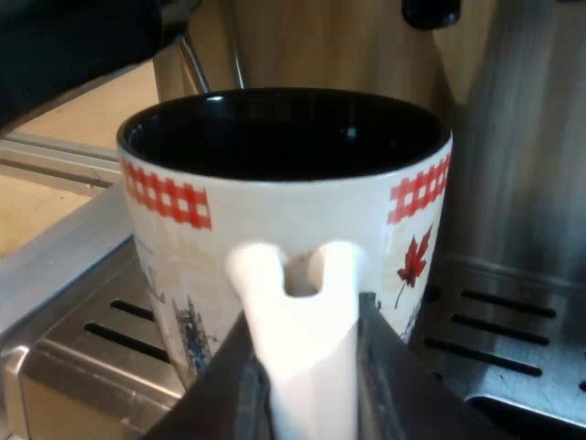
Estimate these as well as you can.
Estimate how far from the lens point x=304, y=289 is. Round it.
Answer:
Looks like 5 inches.
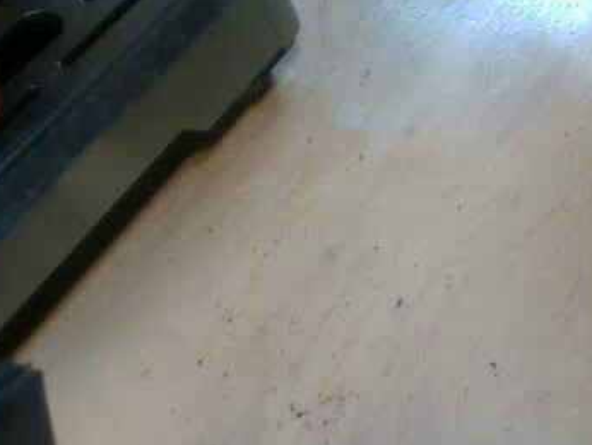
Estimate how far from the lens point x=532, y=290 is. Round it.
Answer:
Looks like 14 inches.
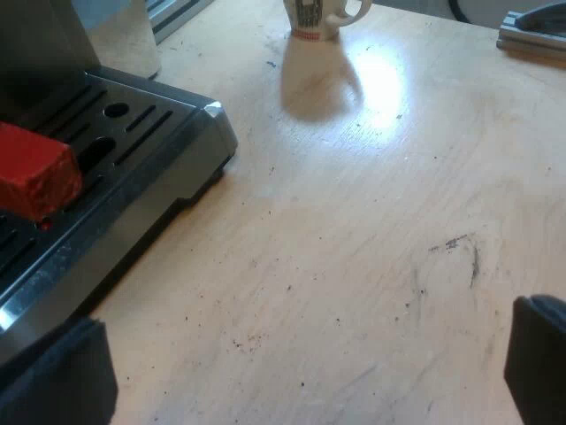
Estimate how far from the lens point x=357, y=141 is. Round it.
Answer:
Looks like 18 inches.
